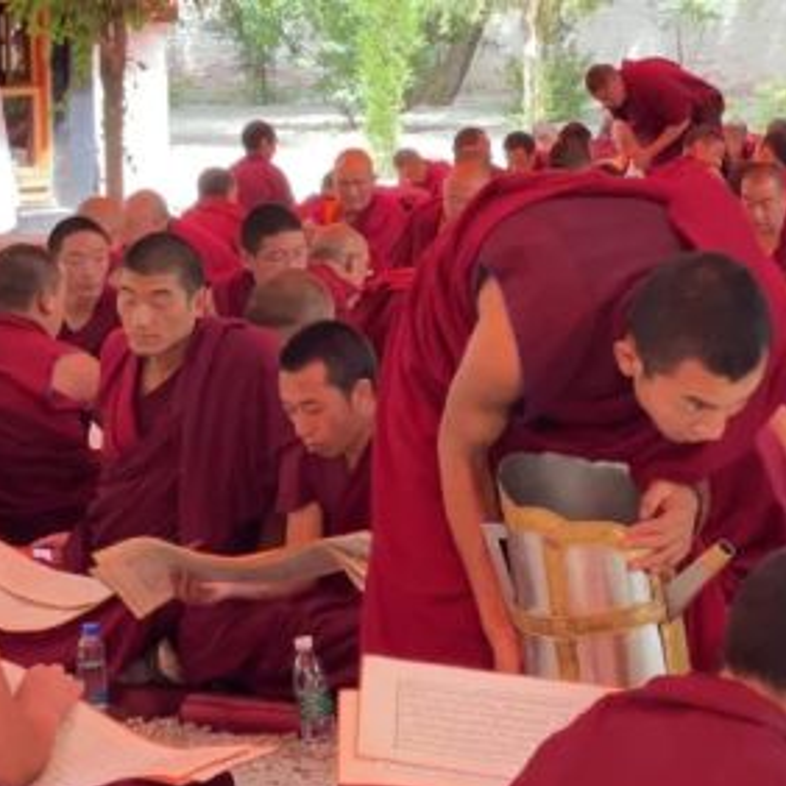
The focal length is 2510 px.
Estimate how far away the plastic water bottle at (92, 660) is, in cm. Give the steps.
Edge pixels: (88, 622), (96, 707)
Actual size ≈ 17.7 cm
Size in pixels = √((96 − 88)² + (707 − 622)²) = 85 px
Depth = focal length × actual size ÷ size in pixels = 2510 × 17.7 ÷ 85 = 522.7 cm
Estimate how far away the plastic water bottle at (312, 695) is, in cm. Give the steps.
Edge pixels: (302, 634), (320, 741)
Actual size ≈ 21.6 cm
Size in pixels = √((320 − 302)² + (741 − 634)²) = 109 px
Depth = focal length × actual size ÷ size in pixels = 2510 × 21.6 ÷ 109 = 497.4 cm
